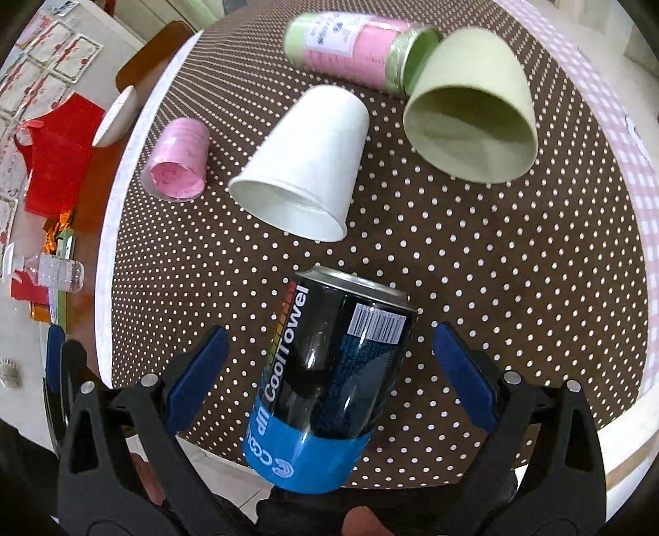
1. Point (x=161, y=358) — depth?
8.3 inches.
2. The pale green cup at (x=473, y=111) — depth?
6.0 inches.
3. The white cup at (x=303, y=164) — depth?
4.9 inches.
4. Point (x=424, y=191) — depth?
6.5 inches.
